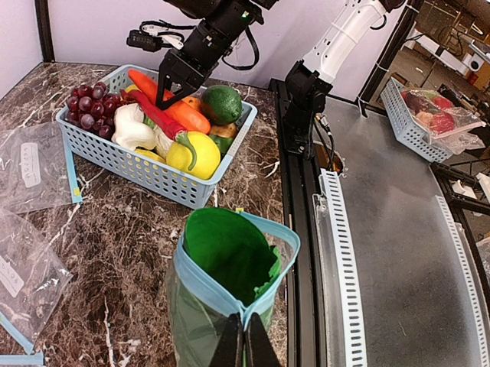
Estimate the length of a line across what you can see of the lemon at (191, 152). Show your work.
Actual span ≈ 6.8 cm
Opposite edges: (172, 144), (219, 163)
Span in the image = √((219 - 172)² + (163 - 144)²) = 51 px
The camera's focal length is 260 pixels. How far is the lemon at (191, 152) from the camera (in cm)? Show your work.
Depth = focal length · actual span / span in the image = 260 · 6.8 / 51 = 34.7 cm
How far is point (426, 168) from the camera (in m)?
0.64
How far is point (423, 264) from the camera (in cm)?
41.8
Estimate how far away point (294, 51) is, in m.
0.65
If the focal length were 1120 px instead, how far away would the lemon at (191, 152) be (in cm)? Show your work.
Depth = focal length · actual span / span in the image = 1120 · 6.8 / 51 = 149.3 cm
